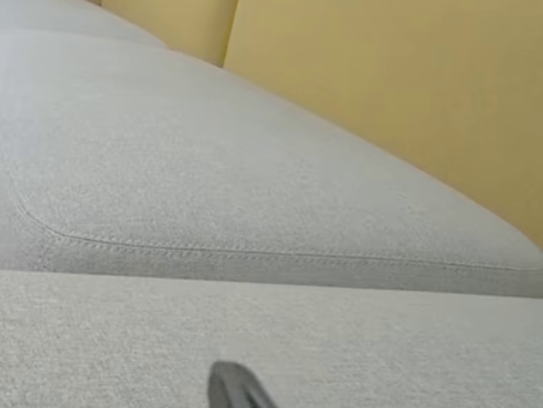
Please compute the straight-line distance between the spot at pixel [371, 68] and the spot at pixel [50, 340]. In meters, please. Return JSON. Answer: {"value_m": 0.951}
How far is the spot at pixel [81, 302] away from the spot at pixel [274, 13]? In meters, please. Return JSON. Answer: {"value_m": 1.221}
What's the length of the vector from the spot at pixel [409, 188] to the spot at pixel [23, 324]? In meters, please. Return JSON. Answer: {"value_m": 0.576}
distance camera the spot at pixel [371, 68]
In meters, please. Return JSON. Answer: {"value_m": 1.168}
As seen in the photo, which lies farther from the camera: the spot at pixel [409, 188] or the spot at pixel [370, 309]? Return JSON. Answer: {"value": "spot at pixel [409, 188]"}
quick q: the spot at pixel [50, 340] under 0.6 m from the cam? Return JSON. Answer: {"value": true}
